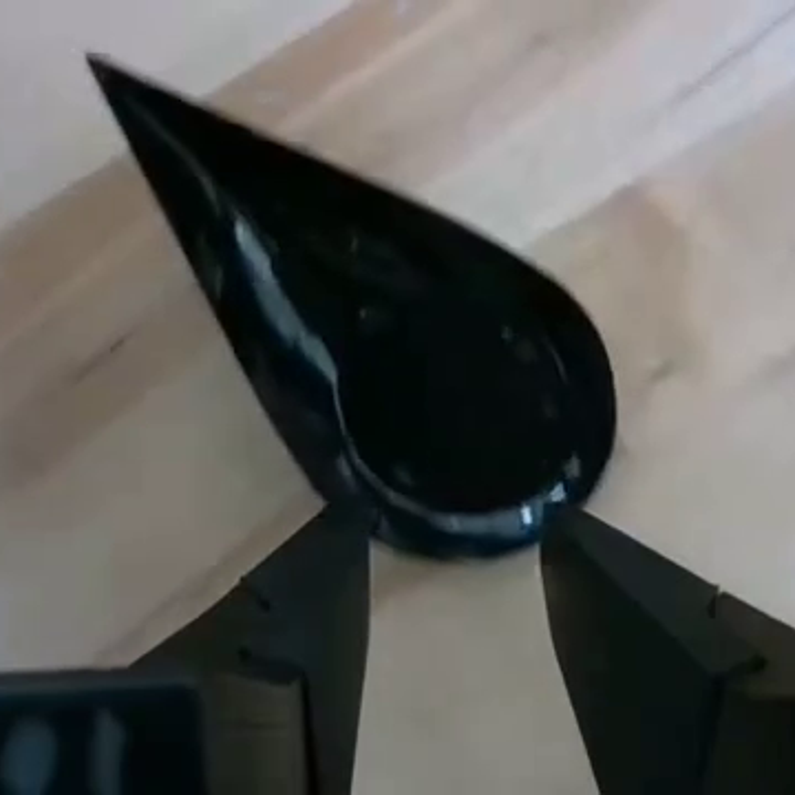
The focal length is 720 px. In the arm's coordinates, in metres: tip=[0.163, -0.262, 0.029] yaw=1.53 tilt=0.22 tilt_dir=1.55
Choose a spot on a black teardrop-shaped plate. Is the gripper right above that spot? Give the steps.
Black teardrop-shaped plate: at (416, 352)
Going straight down, the gripper lands at: (448, 501)
Error right in the picture ≈ -0.005 m
Error up in the picture ≈ 0.025 m
Picture right, in the arm's axes = (cos(yaw), sin(yaw)) = (cos(1.53), sin(1.53)) = (0.041, 0.999)
Picture up, in the arm's axes = (-sin(yaw), cos(yaw)) = (-0.999, 0.041)
Move = error right × picture right + error up × picture up = -0.005 × (0.041, 0.999) + 0.025 × (-0.999, 0.041) = (-0.025, -0.004) m
Target = tip + move = (0.163, -0.262) + (-0.025, -0.004) = (0.138, -0.266) m
Distance to move = √((-0.025)² + (-0.004)²) = 0.025 m
Lined up (within 0.02 m)? 0.025 ≥ 0.02, so no
